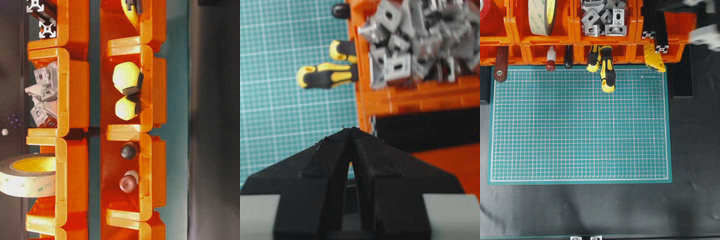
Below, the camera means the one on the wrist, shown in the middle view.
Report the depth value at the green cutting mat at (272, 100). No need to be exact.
Approx. 0.56 m
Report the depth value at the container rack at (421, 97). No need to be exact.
Approx. 0.29 m
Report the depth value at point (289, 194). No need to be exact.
Approx. 0.08 m
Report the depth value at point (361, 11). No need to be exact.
Approx. 0.33 m
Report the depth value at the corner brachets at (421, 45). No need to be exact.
Approx. 0.28 m
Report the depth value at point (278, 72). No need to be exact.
Approx. 0.56 m
